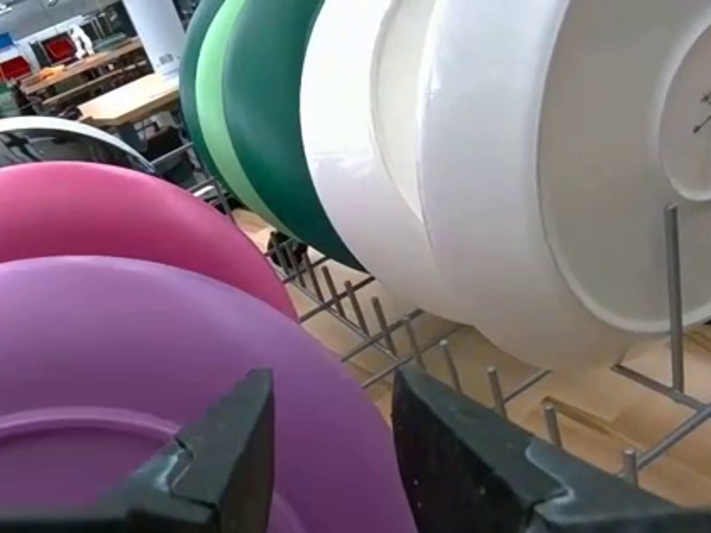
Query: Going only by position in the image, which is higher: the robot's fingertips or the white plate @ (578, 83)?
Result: The white plate @ (578, 83).
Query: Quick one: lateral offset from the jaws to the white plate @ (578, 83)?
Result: Right 80 mm.
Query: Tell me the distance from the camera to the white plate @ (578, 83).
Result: 171 mm.
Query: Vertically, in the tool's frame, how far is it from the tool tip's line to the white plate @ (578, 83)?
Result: Up 60 mm.
